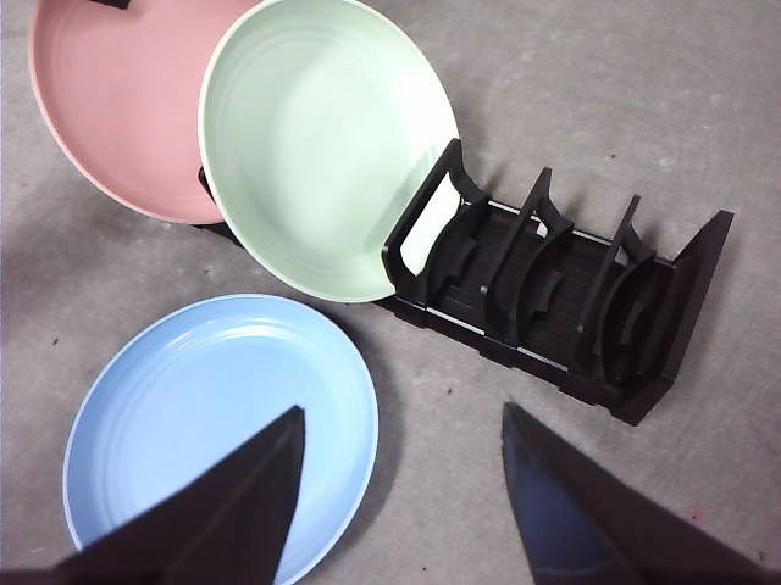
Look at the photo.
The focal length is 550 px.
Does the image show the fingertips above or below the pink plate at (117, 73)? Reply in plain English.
The fingertips appear below the pink plate at (117, 73) in the image.
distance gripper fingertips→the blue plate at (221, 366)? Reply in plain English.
Roughly 29.6 centimeters.
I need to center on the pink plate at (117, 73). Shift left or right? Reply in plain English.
Left!
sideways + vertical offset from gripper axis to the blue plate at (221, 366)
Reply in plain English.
It's 12.7 centimeters to the left and 11.9 centimeters down in the gripper's frame.
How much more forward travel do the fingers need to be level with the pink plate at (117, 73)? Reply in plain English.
31.9 centimeters in the pointing direction.
